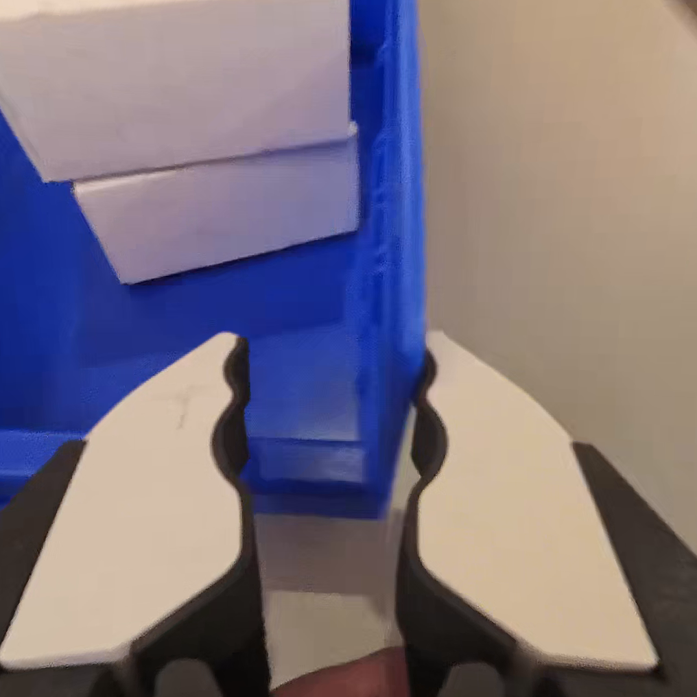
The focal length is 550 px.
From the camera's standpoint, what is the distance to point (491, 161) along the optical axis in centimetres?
28.1

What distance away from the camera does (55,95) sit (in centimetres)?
17.3

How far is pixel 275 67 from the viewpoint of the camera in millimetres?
180

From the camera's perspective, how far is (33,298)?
241 millimetres

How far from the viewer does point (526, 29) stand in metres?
0.34

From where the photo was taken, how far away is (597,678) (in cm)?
5.9

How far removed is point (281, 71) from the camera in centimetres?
18.2

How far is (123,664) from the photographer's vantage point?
0.06m
